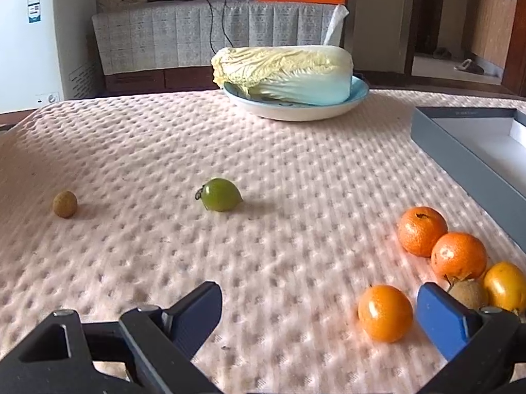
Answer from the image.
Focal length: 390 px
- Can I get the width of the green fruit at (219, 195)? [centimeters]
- approx. 3.0 cm
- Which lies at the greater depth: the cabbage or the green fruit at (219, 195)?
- the cabbage
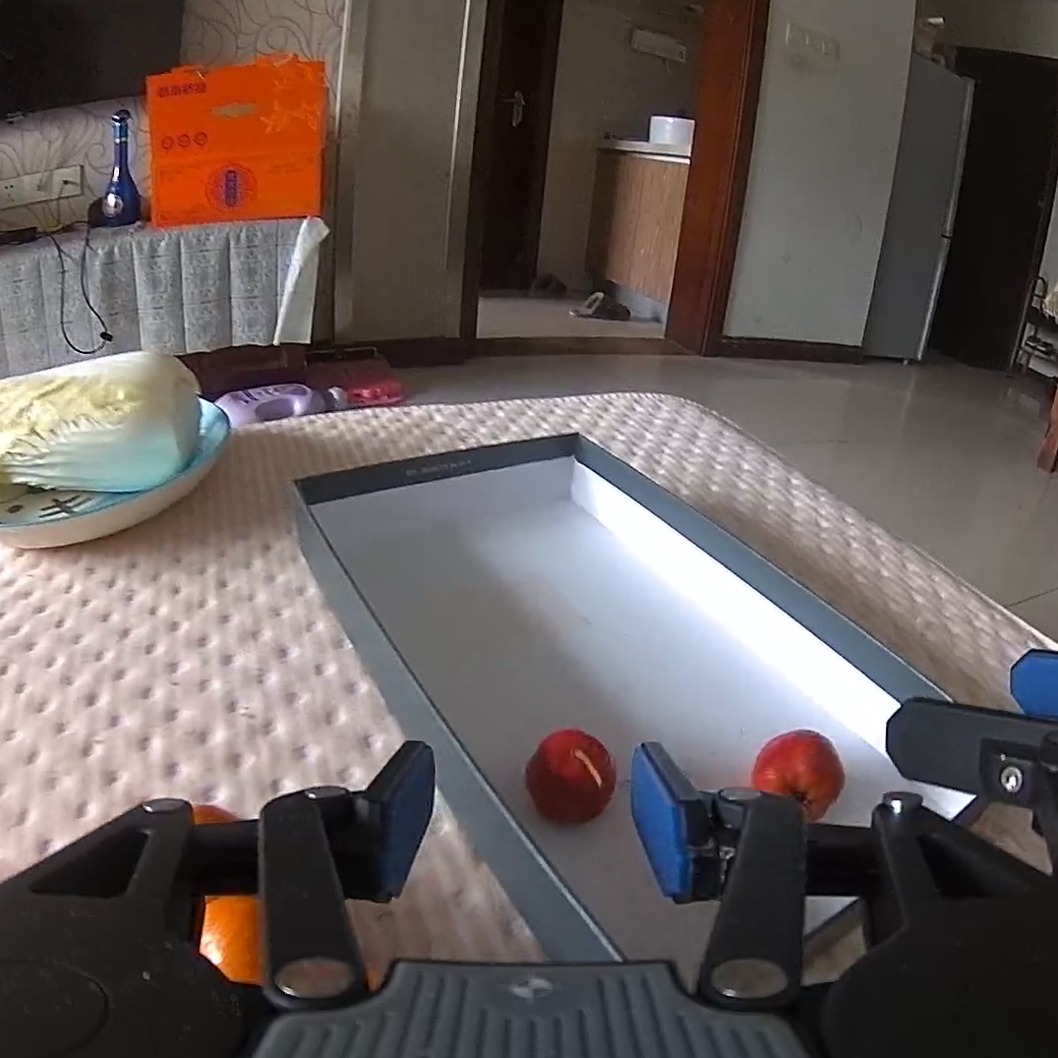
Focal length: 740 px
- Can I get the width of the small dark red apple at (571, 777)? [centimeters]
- approx. 2.9 cm
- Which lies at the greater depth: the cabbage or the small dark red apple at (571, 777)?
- the cabbage
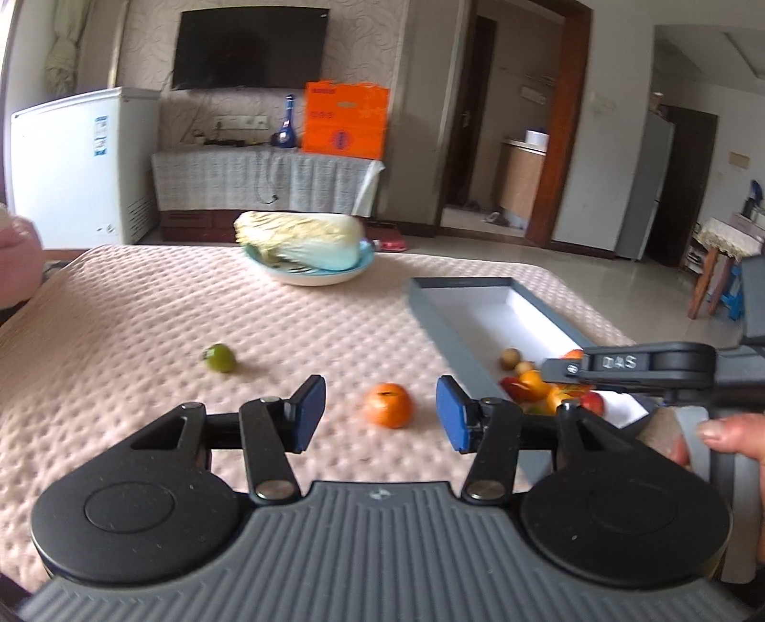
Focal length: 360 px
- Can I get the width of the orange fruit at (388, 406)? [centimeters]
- approx. 4.1 cm
